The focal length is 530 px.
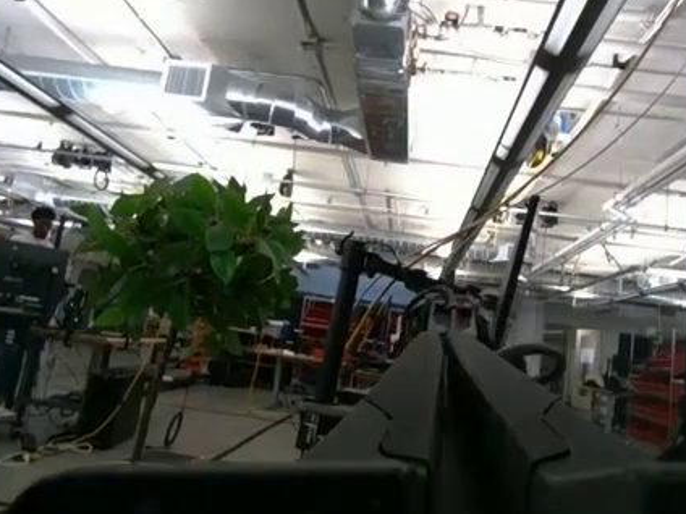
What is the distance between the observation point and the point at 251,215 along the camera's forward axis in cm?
48.6

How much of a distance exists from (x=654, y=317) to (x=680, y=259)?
594 millimetres

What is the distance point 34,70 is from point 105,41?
0.599 m

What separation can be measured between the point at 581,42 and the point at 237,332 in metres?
1.928

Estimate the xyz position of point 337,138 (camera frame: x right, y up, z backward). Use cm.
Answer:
(-3.0, 83.9, -373.7)

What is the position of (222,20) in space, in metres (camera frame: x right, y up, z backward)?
(-0.693, 1.382, -3.144)

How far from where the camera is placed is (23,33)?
3.644 meters

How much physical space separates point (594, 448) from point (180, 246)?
0.438 m

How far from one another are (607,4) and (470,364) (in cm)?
202.9

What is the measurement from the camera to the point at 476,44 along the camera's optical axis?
9.326 feet

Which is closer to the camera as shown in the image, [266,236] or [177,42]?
[266,236]

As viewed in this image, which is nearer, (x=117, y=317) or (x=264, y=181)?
(x=117, y=317)

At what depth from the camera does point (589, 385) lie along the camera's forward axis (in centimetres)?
469.5

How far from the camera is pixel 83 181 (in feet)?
17.841

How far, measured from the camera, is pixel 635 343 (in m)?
4.635

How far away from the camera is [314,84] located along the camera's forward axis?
3628mm

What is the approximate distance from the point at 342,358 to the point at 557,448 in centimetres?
120.7

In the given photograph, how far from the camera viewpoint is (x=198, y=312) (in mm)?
492

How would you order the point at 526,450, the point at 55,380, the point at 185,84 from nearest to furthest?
the point at 526,450 < the point at 185,84 < the point at 55,380

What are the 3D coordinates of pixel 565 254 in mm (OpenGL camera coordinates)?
(2105, 24, -4759)

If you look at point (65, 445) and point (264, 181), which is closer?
point (65, 445)

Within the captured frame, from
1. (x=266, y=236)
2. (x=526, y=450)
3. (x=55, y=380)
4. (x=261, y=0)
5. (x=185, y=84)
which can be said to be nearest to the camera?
(x=526, y=450)

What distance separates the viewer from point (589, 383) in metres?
4.698
